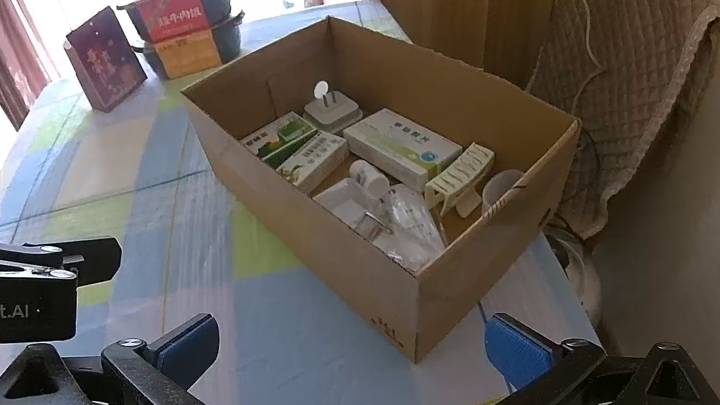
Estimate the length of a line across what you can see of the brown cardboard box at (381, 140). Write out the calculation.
Physical size ≈ 24.3 cm
Edges: (286, 244), (456, 60)
Apparent size = √((456 - 286)² + (244 - 60)²) = 251 px
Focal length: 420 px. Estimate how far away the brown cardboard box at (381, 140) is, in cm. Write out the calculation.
Depth = focal length · physical size / apparent size = 420 · 24.3 / 251 = 40.7 cm
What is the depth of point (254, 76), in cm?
46.5
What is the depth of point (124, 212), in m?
0.488
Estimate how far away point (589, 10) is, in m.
0.692
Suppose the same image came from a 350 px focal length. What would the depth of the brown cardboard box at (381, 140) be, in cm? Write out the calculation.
Depth = focal length · physical size / apparent size = 350 · 24.3 / 251 = 33.9 cm
